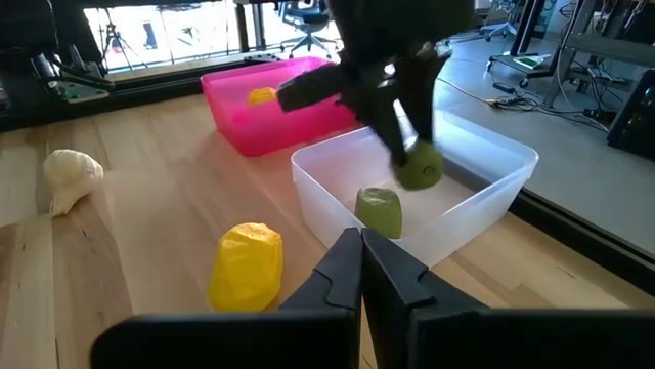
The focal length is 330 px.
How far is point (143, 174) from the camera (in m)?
0.361
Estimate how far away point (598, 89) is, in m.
2.634
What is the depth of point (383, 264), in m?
0.078
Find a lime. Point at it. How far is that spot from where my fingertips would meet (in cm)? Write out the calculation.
Where the fingertips would meet: pixel (365, 242), depth ≈ 10.9 cm
Lime: pixel (420, 167), depth ≈ 28.2 cm
Forward = object depth − fingertip depth = 28.2 − 10.9 = 17.3 cm
Right of the fingertips ≈ 6.3 cm
Down from the fingertips ≈ -3.4 cm
Distance = √(forward² + right² + down²) = √(17.3² + 6.3² + (-3.4)²) = 18.7 cm
